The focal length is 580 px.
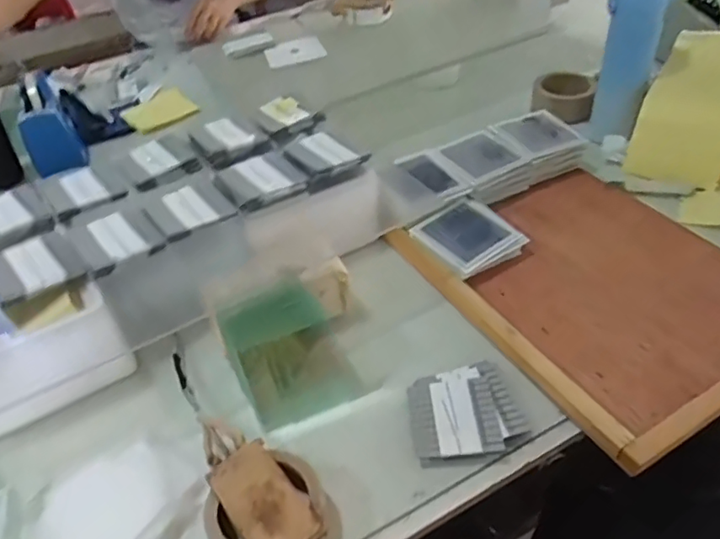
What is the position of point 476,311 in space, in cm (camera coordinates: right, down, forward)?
(12.2, 4.4, 60.6)

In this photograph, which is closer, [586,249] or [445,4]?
[586,249]

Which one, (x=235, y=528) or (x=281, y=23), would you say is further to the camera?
(x=281, y=23)

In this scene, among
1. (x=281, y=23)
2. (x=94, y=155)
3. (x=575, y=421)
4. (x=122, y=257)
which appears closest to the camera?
(x=575, y=421)

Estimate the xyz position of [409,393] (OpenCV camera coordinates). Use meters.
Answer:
(0.047, 0.119, 0.547)

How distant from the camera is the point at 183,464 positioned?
0.504m

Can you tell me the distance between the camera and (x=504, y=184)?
0.755 meters

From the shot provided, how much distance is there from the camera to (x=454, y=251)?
66.9cm

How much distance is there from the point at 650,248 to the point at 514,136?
238 millimetres

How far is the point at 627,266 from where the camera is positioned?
2.117 ft

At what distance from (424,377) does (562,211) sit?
0.299 meters

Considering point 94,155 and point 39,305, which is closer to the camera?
point 39,305

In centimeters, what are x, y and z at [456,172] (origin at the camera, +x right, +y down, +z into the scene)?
(12.4, -12.5, 74.3)

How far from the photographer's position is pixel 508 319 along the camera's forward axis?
596 mm

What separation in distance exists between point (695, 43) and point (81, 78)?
1.186 metres

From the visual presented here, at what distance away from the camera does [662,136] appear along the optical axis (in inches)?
30.40

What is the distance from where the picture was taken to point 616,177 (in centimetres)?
80.3

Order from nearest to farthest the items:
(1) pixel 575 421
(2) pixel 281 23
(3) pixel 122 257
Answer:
(1) pixel 575 421, (3) pixel 122 257, (2) pixel 281 23

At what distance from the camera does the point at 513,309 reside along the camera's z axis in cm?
62.0

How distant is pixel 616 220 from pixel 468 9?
2.429 ft

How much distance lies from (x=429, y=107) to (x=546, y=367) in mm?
673

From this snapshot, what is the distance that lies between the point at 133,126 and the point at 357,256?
581mm

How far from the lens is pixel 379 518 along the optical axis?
475mm
